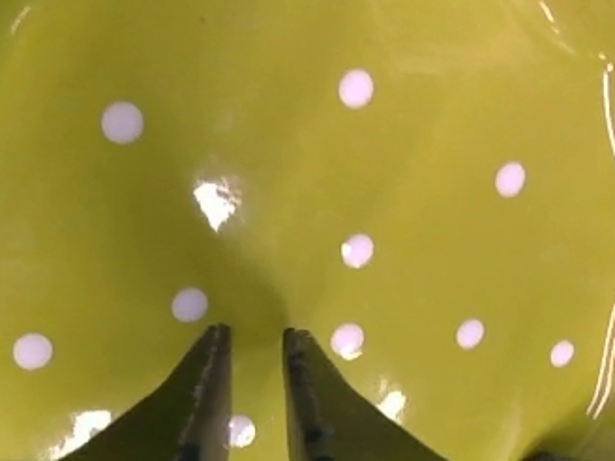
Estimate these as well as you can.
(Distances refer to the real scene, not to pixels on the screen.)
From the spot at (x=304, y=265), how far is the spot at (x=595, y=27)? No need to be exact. 8 cm.
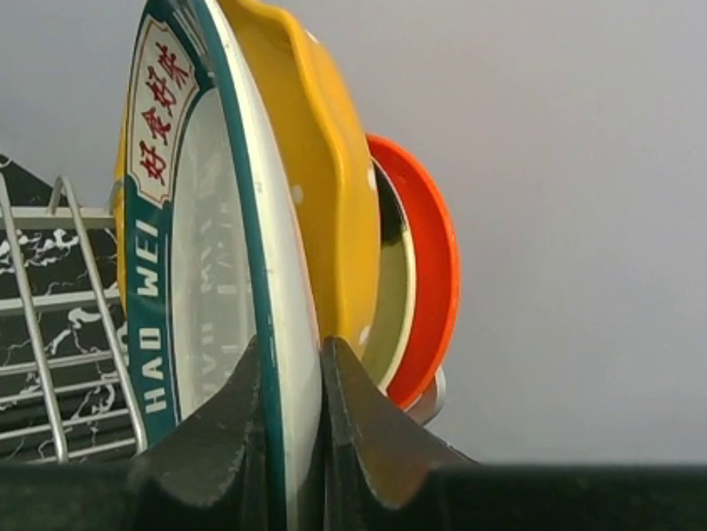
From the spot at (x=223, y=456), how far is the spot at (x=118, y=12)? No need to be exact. 46 cm.
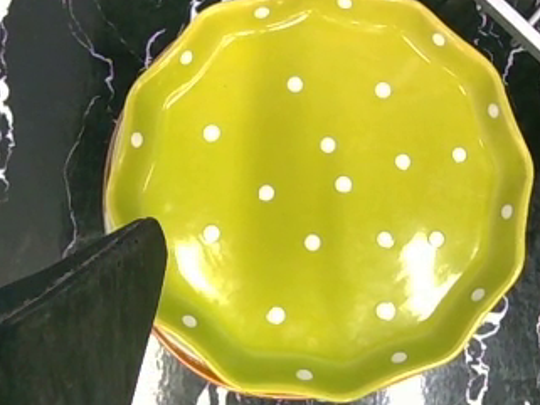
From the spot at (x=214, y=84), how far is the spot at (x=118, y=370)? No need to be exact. 21 cm.
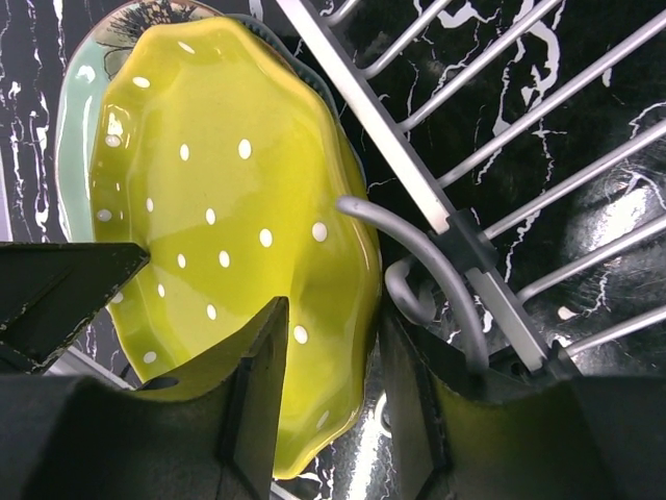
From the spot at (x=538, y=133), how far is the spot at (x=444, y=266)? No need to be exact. 9 cm.
